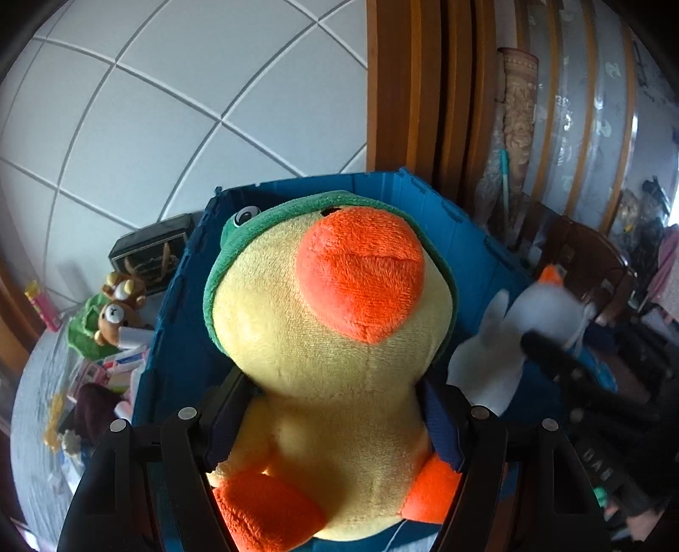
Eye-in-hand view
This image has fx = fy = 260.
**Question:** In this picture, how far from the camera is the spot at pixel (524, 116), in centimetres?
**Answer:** About 68cm from the camera.

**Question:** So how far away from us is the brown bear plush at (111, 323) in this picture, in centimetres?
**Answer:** Depth: 42cm.

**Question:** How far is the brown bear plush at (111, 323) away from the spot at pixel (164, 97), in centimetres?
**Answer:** 60cm

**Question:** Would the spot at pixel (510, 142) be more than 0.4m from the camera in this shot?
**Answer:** yes

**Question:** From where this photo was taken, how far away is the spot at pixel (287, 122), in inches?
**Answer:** Looks like 26in.

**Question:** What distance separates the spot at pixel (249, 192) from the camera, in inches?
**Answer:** Somewhere near 19in.

